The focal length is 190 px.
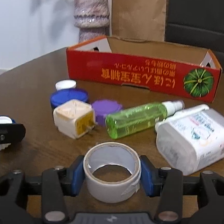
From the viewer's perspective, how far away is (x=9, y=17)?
865 millimetres

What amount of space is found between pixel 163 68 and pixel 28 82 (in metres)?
0.307

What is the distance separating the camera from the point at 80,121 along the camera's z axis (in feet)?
0.787

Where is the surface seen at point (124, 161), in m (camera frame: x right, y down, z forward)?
(0.010, 0.040, 0.149)

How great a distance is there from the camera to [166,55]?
1.798 ft

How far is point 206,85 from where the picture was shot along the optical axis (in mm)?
333

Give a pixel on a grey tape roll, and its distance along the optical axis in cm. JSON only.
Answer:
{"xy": [112, 175], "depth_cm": 19.6}

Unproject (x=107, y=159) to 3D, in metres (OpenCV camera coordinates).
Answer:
(-0.004, 0.038, 0.152)

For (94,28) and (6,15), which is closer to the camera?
(94,28)

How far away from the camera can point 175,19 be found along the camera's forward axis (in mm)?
528

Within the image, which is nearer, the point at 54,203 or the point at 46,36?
the point at 54,203

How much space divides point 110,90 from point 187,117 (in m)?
0.200

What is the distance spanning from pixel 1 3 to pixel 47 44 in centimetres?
42.9

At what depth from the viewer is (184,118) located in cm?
21.4

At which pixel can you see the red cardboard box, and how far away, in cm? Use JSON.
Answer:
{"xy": [138, 74], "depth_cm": 37.6}

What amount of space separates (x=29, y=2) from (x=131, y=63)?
765mm

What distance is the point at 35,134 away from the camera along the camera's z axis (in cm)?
25.5

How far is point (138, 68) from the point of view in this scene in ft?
1.210

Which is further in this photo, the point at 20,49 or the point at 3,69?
the point at 3,69
